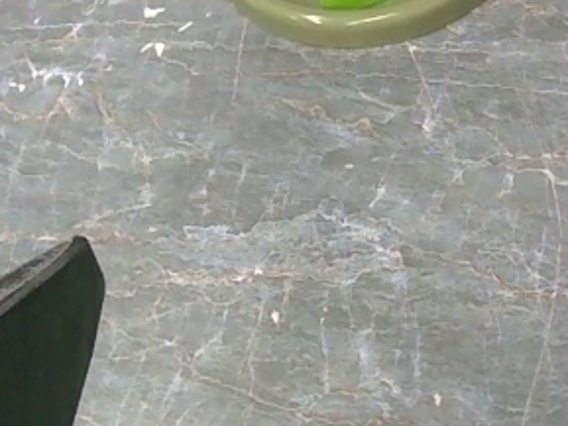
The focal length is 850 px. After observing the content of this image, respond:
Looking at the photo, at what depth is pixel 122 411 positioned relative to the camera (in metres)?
0.345

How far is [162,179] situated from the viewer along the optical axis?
391mm

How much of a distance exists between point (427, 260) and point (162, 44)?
0.179m

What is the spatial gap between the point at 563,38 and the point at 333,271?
0.154 metres

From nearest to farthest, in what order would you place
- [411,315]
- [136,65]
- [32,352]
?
1. [32,352]
2. [411,315]
3. [136,65]

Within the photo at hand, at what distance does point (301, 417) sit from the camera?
1.080 feet

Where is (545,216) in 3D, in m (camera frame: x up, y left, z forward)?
(-0.002, -0.108, 0.344)

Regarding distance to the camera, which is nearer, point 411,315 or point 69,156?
point 411,315

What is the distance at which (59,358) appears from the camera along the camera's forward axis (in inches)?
5.20

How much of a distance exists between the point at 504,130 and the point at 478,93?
0.023m

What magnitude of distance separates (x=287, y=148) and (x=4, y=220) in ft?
0.439

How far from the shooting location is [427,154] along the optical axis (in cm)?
36.8

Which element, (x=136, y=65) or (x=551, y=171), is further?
(x=136, y=65)

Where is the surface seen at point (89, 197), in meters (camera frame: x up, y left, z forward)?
(0.008, 0.088, 0.395)

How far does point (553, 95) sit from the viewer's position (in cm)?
36.9

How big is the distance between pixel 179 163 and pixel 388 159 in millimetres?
96

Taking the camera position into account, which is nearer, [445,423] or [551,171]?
[445,423]

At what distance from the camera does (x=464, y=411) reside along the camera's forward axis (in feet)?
1.040

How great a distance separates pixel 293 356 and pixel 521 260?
9.9 centimetres

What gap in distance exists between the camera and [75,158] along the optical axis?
407 mm

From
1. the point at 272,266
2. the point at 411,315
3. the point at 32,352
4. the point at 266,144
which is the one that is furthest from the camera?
the point at 266,144

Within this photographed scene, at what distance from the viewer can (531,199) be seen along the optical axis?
0.349m

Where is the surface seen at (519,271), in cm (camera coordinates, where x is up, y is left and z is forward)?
(-2.3, -9.5, 33.6)
